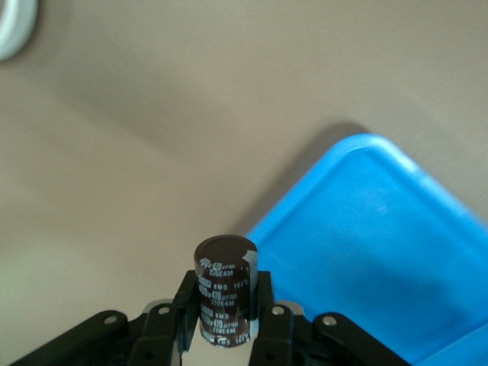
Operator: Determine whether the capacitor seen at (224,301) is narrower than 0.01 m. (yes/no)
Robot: No.
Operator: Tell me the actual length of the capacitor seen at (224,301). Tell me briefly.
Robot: Along its longest axis, the capacitor seen at (224,301) measures 0.052 m.
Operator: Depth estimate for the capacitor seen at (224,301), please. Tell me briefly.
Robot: Looking through the camera, the capacitor seen at (224,301) is about 0.129 m away.
